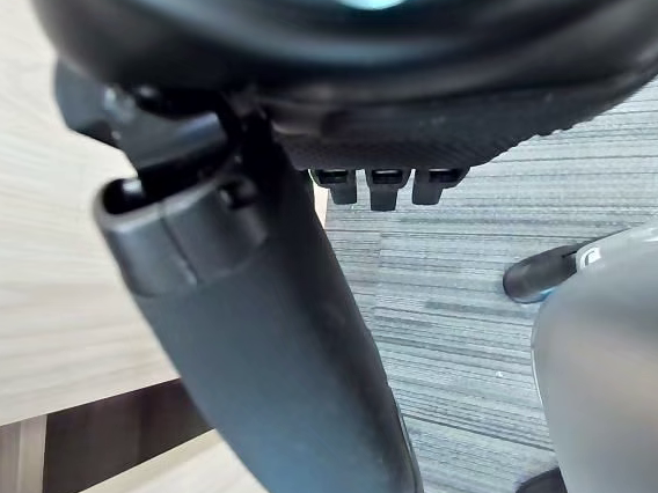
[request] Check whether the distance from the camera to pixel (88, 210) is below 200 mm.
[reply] No.
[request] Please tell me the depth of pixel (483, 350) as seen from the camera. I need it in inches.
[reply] ~21.3 in.
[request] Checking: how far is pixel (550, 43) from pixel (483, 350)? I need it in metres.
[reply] ~0.577 m.
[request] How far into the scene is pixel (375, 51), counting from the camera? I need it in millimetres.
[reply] ~45 mm.
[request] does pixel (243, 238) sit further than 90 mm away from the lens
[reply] No.
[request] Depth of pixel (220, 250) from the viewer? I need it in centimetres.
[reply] ~5.2 cm.
